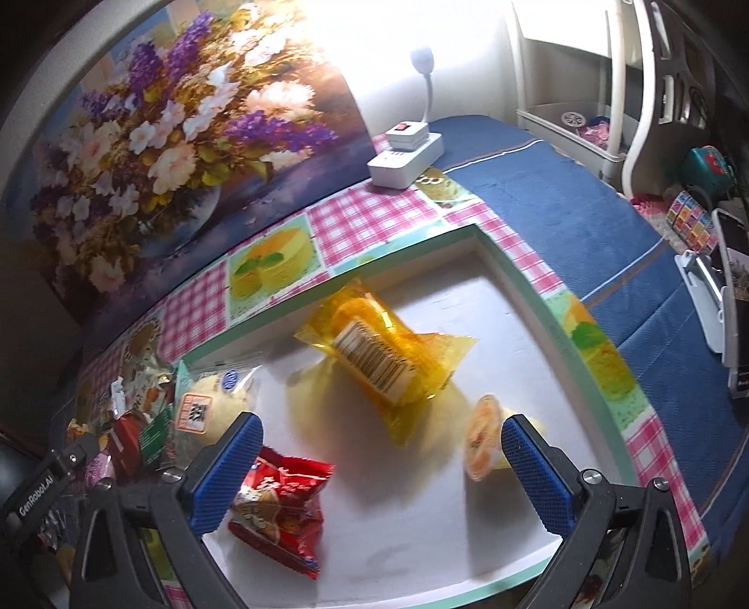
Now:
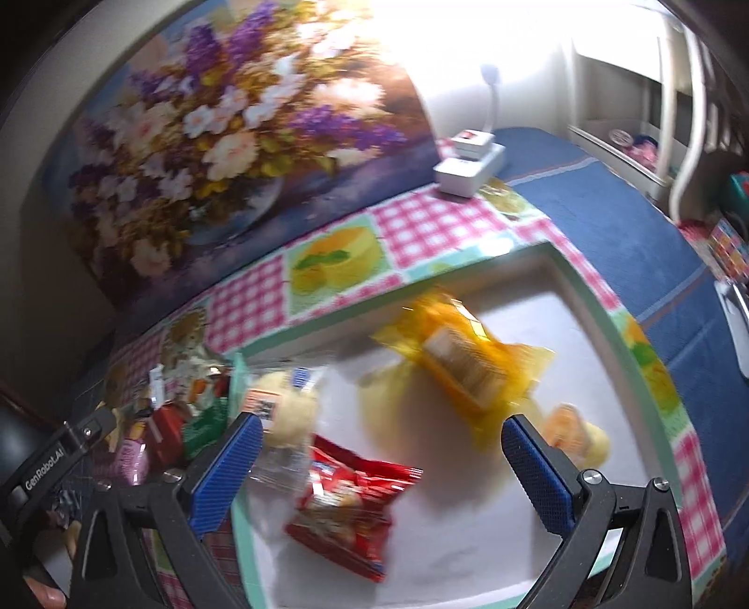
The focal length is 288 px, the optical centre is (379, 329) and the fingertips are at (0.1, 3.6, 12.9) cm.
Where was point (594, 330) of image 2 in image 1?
[528, 313]
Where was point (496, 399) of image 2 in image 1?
[410, 392]
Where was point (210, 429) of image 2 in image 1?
[160, 435]
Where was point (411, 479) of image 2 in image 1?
[326, 474]
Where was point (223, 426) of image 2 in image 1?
[168, 431]
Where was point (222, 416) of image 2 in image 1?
[168, 421]
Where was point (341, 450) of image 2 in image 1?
[265, 448]
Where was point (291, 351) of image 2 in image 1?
[228, 354]
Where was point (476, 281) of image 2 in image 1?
[399, 272]
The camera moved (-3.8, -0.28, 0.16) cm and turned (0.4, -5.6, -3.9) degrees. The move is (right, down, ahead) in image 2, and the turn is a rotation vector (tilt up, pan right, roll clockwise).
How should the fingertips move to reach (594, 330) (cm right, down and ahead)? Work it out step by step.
Same point in image 1: (528, 313)
Lens distortion: too large to triangulate
Depth by eye ≈ 17.2 cm
Right of the camera ≈ 16.1 cm
Down from the camera ≈ 0.0 cm
From the fingertips = (right, down, depth) - fingertips = (16.1, 0.0, 17.2) - (0.1, 3.6, 12.9) = (16.0, -3.6, 4.3) cm
Would the fingertips close on that exact spot? no
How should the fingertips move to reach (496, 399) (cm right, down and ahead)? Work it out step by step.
Same point in image 1: (410, 392)
Lens distortion: too large to triangulate
Depth by eye ≈ 15.5 cm
Right of the camera ≈ 6.9 cm
Down from the camera ≈ 4.1 cm
From the fingertips = (right, down, depth) - fingertips = (6.9, 4.1, 15.5) - (0.1, 3.6, 12.9) = (6.8, 0.5, 2.6) cm
Would the fingertips close on that exact spot? no
